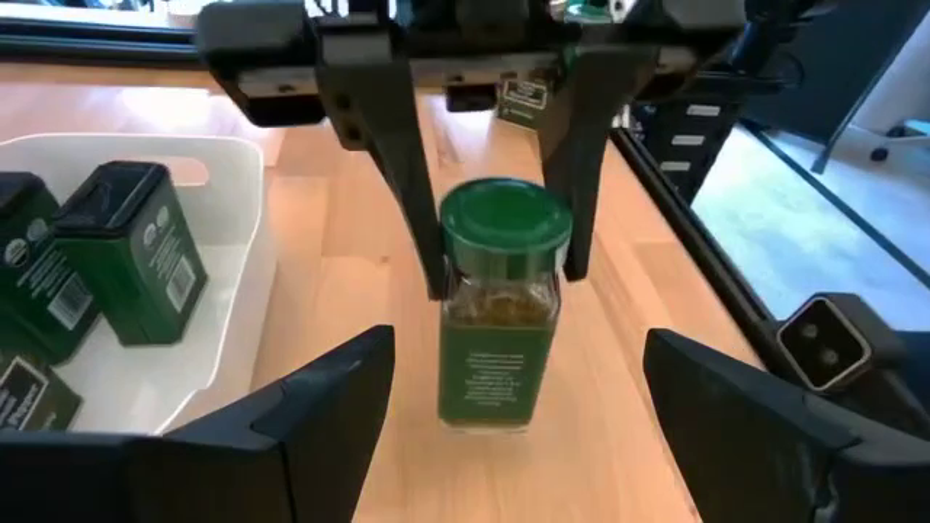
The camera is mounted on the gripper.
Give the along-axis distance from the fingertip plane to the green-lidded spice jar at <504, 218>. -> Approx. 0.053 metres
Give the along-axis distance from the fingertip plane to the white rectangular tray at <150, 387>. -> Approx. 0.108 metres
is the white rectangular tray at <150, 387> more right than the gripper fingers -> No
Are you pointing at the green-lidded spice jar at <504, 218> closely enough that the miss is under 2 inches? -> Yes
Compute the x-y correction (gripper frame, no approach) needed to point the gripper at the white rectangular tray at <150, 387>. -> Left 0.175 metres, then down 0.085 metres
